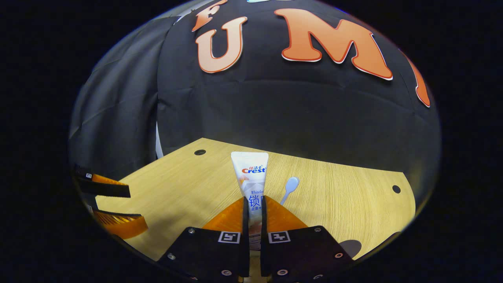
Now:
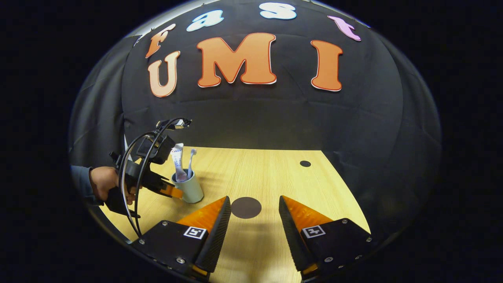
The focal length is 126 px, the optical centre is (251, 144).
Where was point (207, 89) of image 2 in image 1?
[297, 64]
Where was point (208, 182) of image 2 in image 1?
hidden
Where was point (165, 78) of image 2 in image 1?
[222, 48]
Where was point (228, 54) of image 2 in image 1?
[326, 29]
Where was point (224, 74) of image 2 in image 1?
[328, 49]
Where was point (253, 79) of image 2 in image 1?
[367, 67]
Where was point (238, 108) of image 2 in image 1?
[344, 102]
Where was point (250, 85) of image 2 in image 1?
[363, 74]
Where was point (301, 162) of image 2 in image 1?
[393, 187]
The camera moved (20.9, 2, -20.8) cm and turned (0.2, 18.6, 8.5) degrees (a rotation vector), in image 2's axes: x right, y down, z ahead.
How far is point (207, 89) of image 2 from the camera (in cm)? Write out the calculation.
In image 1: (297, 64)
Lens distortion: too large to triangulate
Estimated depth ≈ 51.7 cm
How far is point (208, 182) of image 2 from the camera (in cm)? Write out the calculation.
In image 1: hidden, so can't triangulate
Estimated depth ≈ 44.6 cm
